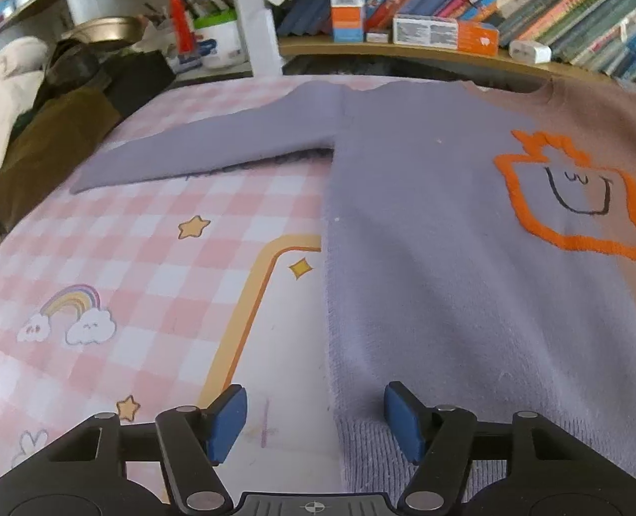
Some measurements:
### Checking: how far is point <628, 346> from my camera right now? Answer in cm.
14.5 cm

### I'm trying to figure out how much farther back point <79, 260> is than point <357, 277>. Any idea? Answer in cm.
7.0 cm

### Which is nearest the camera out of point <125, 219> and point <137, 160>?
point <125, 219>

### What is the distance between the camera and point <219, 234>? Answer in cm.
25.8 cm

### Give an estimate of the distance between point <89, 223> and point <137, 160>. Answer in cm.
10.2 cm

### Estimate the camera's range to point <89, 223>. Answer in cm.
29.8 cm

